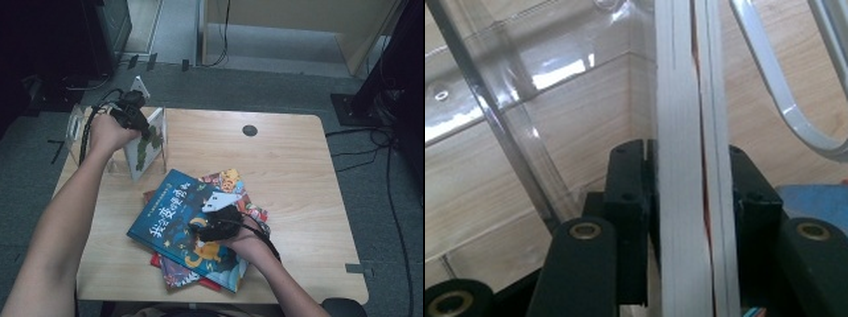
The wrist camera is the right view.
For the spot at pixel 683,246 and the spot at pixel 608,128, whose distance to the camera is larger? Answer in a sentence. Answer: The spot at pixel 608,128 is further away.
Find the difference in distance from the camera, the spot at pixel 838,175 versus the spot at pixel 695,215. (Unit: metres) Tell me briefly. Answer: Close to 0.161 m.
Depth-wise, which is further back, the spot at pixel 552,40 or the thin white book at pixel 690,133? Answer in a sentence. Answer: I think the spot at pixel 552,40.
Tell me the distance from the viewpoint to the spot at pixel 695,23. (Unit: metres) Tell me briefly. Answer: Looks like 0.082 m.
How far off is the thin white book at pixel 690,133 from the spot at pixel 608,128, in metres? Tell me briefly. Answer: Just about 0.139 m.
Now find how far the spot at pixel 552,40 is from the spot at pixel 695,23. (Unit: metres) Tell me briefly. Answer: approx 0.141 m
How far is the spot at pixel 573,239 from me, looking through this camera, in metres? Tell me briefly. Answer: 0.073 m, roughly.
